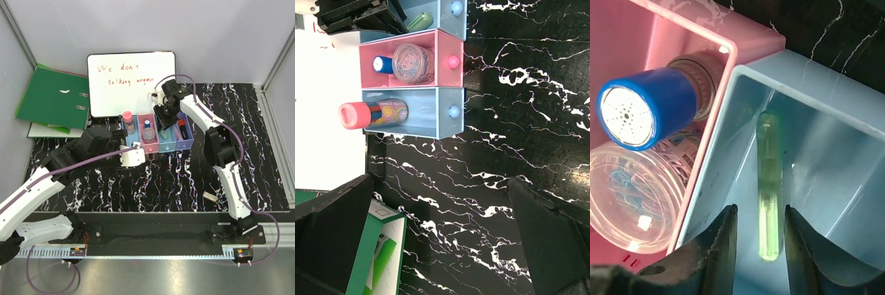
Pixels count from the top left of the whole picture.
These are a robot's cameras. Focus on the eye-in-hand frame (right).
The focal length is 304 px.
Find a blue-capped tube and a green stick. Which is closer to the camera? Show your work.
Blue-capped tube: pixel (640, 109), depth ≈ 10.6 cm
Green stick: pixel (768, 163), depth ≈ 15.8 cm
Comparison: 10.6 < 15.8
Closer to the camera: blue-capped tube
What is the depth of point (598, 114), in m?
0.113
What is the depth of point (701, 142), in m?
0.100
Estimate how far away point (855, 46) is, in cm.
14.1
